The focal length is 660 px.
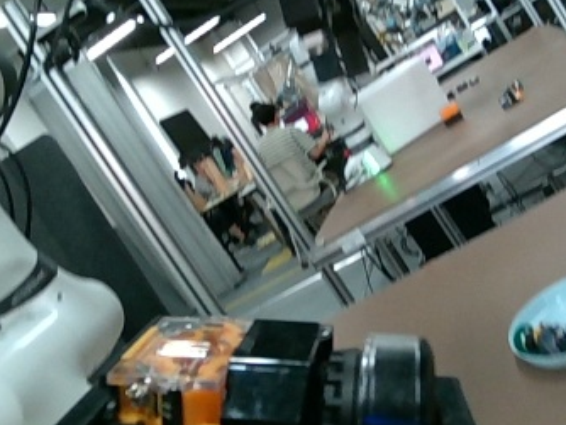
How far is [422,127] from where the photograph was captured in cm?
273.4

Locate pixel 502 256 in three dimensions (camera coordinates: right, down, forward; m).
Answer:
(0.398, 0.079, 1.172)

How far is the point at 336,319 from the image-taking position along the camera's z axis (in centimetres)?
142.7

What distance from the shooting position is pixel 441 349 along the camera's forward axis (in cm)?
101.3

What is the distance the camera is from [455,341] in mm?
1007

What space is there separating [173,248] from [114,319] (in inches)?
28.49

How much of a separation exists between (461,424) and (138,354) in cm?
6.9

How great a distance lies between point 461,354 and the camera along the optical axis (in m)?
0.959

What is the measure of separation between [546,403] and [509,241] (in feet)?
1.689

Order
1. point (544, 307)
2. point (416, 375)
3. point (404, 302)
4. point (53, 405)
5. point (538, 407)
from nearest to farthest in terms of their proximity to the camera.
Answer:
point (416, 375), point (53, 405), point (538, 407), point (544, 307), point (404, 302)

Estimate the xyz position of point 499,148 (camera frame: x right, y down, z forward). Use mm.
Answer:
(637, -190, 1887)

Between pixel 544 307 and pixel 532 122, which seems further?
pixel 532 122

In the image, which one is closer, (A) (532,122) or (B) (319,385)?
(B) (319,385)

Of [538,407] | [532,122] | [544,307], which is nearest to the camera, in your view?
[538,407]

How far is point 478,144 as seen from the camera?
206.9 centimetres

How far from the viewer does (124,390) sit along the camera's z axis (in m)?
0.140

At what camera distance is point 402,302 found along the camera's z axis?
1.284 metres

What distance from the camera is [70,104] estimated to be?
1.367 m

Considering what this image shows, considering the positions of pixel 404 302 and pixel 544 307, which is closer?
pixel 544 307

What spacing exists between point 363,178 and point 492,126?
65.2cm

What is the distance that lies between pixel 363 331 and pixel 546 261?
1.276 feet

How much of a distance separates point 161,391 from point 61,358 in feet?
1.972

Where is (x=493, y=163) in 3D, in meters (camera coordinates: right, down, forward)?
(0.618, -0.144, 1.878)
